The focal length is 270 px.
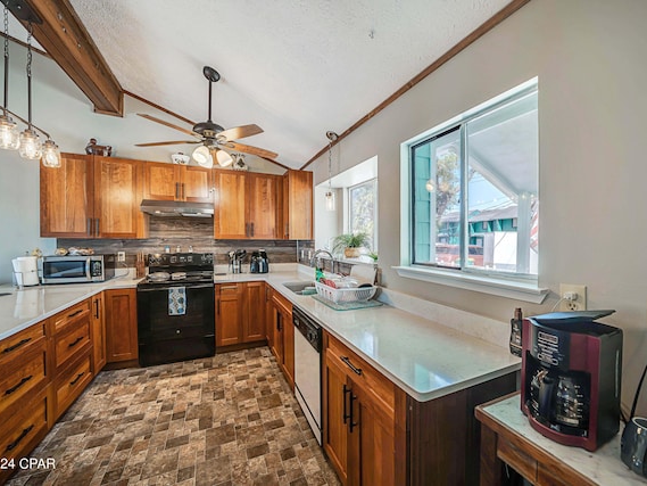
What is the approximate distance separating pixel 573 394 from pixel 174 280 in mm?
3356

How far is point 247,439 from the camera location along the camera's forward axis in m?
1.85

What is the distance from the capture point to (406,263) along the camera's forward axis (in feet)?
6.02

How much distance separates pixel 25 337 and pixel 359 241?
2.43 metres

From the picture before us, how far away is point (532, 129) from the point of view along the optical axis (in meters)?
1.20

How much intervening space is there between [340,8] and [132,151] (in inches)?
124

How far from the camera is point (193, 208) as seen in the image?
3214mm

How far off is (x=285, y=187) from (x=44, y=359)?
269cm

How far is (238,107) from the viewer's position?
2.82 metres

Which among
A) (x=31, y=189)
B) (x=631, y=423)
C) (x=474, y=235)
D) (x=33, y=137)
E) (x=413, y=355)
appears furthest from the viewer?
(x=31, y=189)

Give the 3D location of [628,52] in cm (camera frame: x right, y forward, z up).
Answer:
(96, 79, 60)

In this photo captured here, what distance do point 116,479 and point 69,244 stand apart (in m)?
2.81

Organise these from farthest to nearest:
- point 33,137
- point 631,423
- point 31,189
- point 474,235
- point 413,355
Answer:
point 31,189 > point 33,137 > point 474,235 > point 413,355 > point 631,423

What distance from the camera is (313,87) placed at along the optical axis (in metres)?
2.04

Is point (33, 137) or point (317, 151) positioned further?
point (317, 151)

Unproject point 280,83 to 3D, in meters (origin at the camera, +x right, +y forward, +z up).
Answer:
(-0.33, 2.16, 1.26)

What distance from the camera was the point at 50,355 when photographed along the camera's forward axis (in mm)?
1979

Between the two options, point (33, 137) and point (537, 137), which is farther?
point (33, 137)

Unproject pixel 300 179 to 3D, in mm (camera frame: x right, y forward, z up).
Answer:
(-273, 3479, 816)

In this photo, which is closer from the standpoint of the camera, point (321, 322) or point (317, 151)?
point (321, 322)

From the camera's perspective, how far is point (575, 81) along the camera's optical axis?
0.92 metres

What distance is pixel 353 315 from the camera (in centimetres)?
169

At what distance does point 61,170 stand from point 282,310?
278 centimetres
